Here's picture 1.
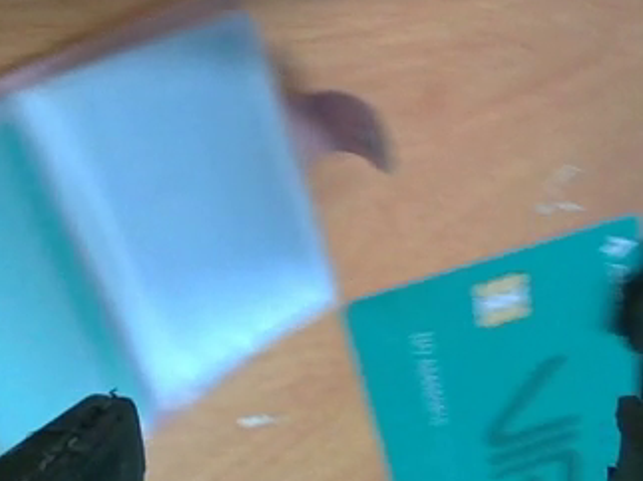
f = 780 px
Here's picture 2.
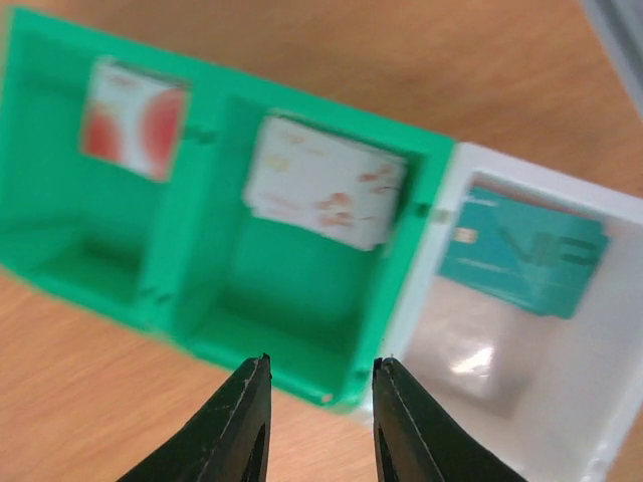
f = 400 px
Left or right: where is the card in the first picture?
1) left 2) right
2)
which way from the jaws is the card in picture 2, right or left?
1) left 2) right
1)
